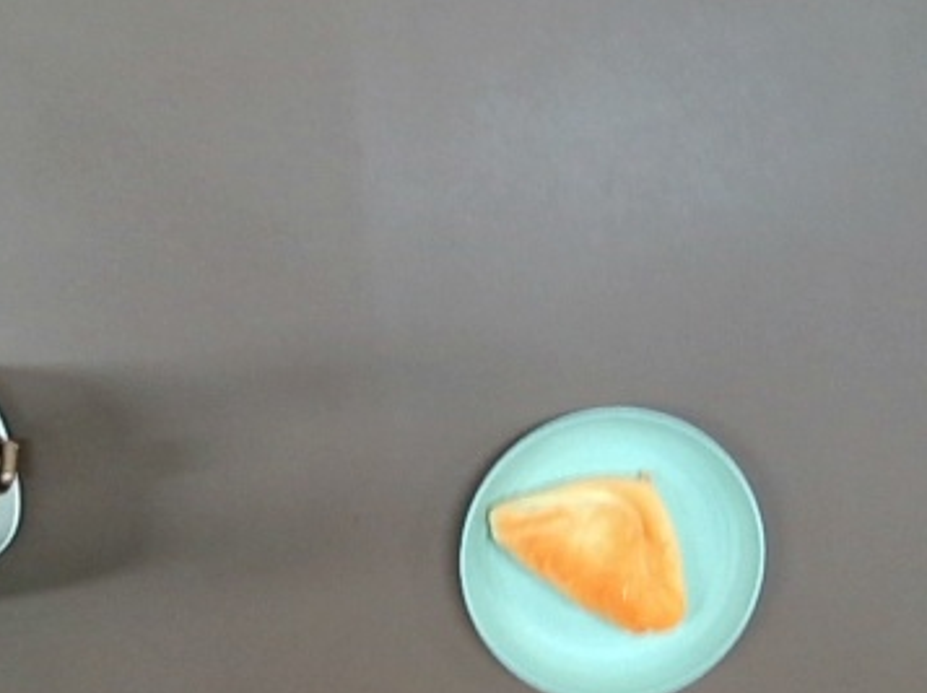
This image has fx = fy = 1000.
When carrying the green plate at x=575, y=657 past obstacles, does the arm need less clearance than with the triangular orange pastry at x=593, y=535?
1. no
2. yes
1
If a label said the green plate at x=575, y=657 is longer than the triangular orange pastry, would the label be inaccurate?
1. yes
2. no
2
